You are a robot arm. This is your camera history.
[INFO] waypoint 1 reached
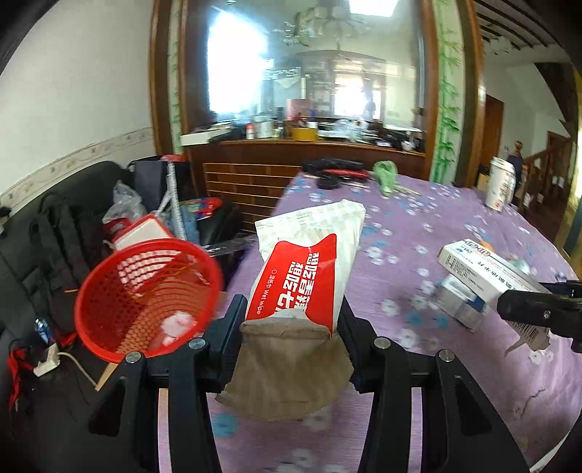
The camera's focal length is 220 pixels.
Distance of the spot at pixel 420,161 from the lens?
0.822 m
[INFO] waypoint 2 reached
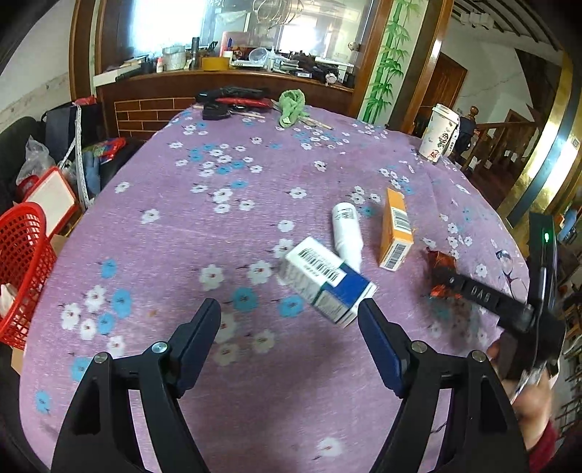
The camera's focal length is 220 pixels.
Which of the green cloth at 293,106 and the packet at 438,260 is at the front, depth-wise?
the packet
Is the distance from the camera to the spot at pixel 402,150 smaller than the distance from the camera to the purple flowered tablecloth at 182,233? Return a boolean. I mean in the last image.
false
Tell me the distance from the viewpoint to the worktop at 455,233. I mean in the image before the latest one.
0.401 m
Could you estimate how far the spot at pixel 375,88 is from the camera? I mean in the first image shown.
0.827 m
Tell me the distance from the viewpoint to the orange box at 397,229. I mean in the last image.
0.216 m
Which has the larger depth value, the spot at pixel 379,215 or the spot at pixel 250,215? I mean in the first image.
the spot at pixel 250,215
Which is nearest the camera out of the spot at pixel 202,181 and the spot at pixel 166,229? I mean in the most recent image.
the spot at pixel 166,229
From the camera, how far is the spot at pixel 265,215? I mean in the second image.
0.259 m
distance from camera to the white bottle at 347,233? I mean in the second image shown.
0.227 m
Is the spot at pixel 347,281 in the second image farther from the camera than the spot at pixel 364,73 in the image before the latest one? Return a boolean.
false
